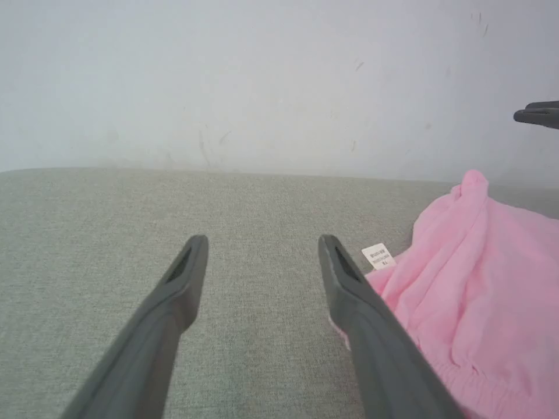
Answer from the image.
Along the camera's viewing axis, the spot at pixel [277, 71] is 43 centimeters out.
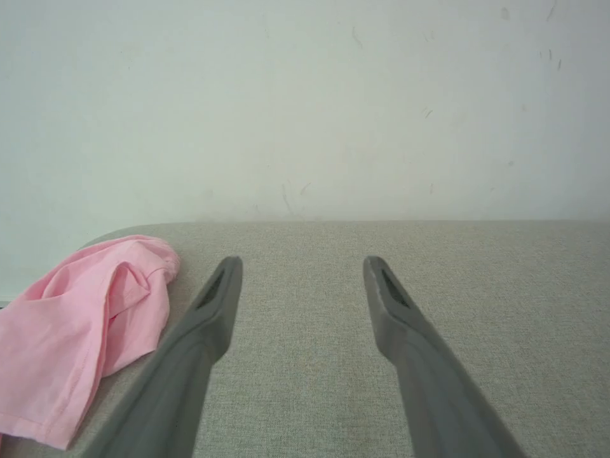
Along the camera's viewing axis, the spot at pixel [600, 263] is 33 centimeters out.
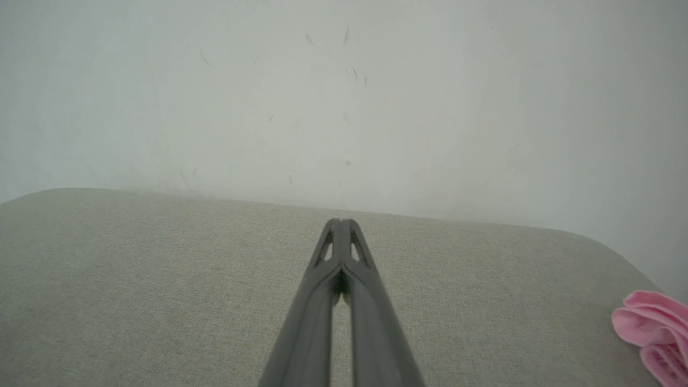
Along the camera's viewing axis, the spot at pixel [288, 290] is 27 centimeters out.
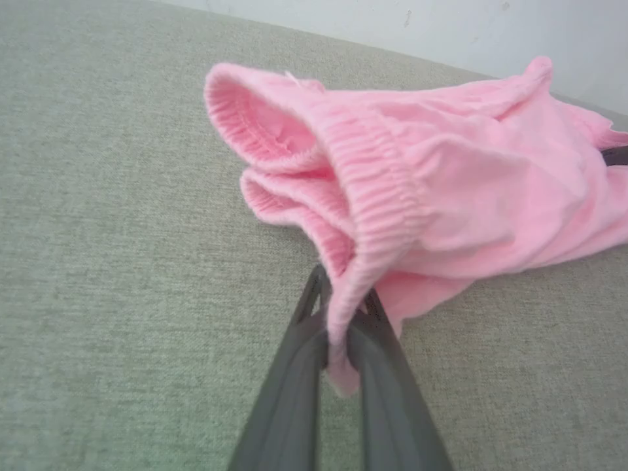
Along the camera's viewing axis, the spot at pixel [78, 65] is 20 centimeters out.
